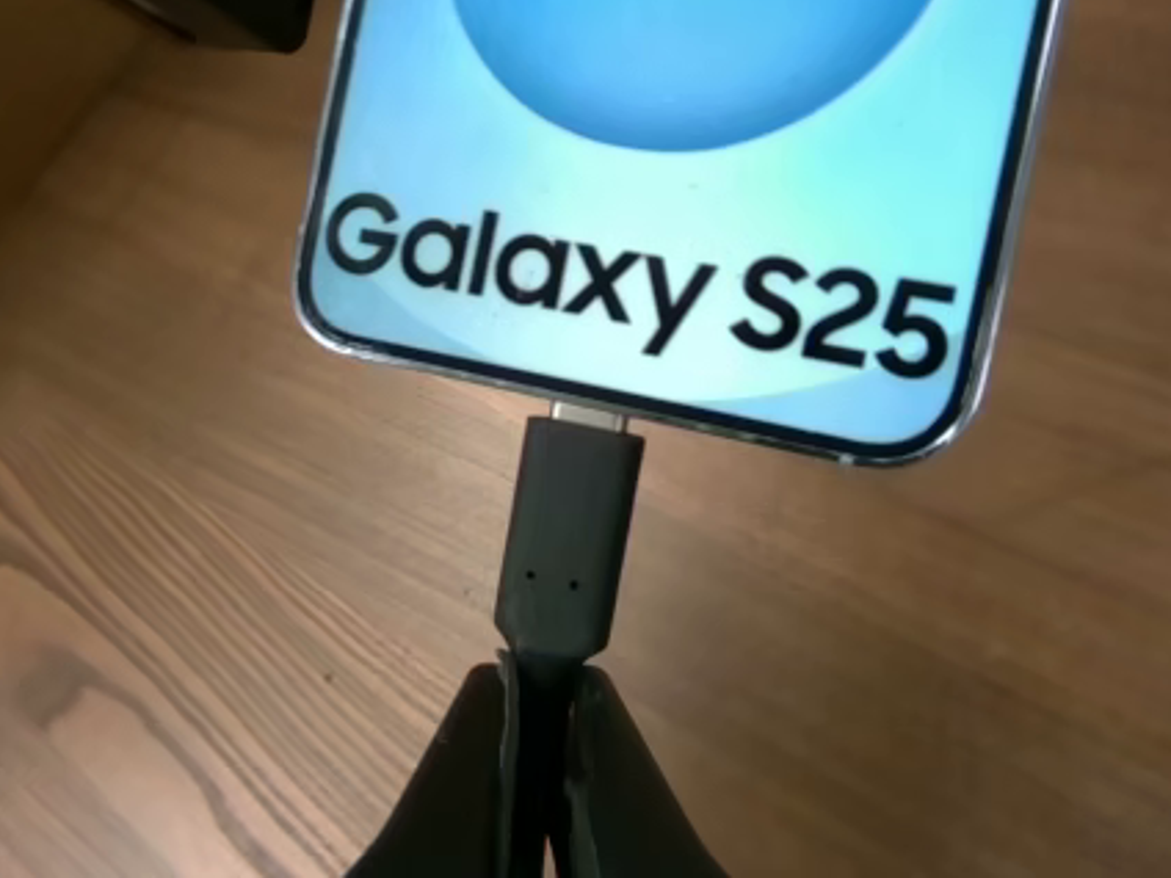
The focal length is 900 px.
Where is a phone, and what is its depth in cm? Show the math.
Pixel: (680, 117)
Edge pixels: (341, 42), (1022, 185)
Apparent size = sqrt((1022 - 341)^2 + (185 - 42)^2) = 696 px
Physical size ≈ 7.1 cm
Depth = focal length * physical size / apparent size = 900 * 7.1 / 696 = 9.2 cm
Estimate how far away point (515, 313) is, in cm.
9.3
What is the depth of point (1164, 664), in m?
0.346
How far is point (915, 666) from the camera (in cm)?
37.4
